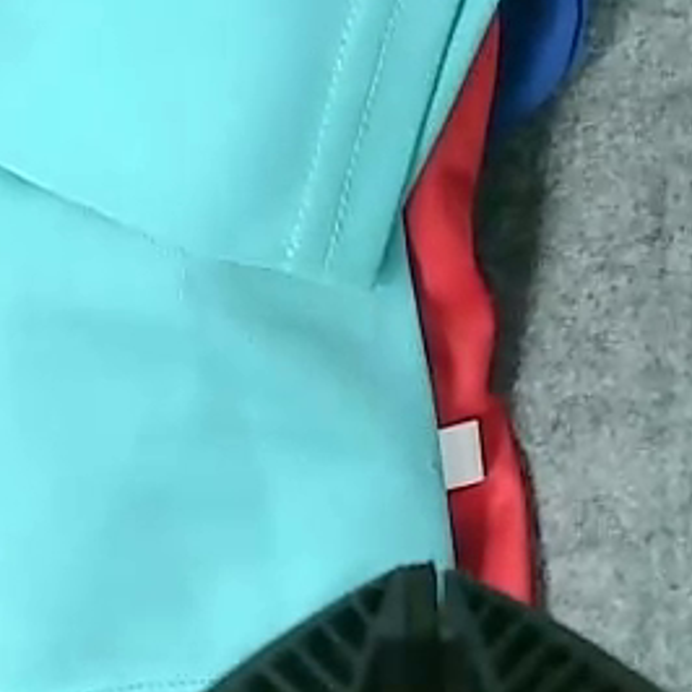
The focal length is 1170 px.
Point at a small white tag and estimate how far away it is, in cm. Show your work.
Location: (461, 443)
Edges: (458, 424), (465, 488)
Span in the image = √((465 − 458)² + (488 − 424)²) = 64 px
Physical span ≈ 1.4 cm
Depth = focal length × physical span / span in the image = 1170 × 1.4 / 64 = 25.6 cm
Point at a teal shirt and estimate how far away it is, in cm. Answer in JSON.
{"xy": [149, 27], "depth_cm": 21.0}
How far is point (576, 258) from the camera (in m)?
0.259
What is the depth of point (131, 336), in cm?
22.4
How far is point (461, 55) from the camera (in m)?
0.210
